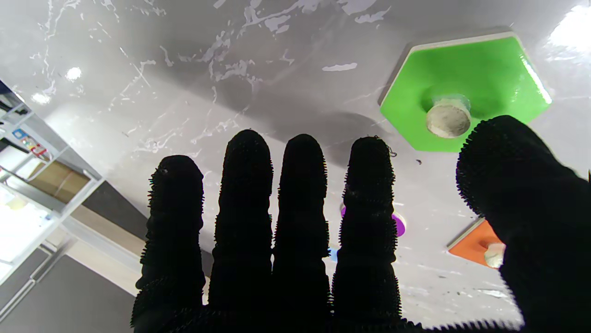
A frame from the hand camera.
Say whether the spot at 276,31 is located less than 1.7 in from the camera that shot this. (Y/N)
N
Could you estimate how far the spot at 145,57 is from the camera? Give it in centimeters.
Around 13.9 cm.
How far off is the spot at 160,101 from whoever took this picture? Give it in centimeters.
I'd say 16.6 cm.
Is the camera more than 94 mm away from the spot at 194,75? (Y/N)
Y
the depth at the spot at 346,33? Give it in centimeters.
The spot at 346,33 sits about 8.7 cm away.
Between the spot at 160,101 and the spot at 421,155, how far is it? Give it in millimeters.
Best guess: 159 mm.
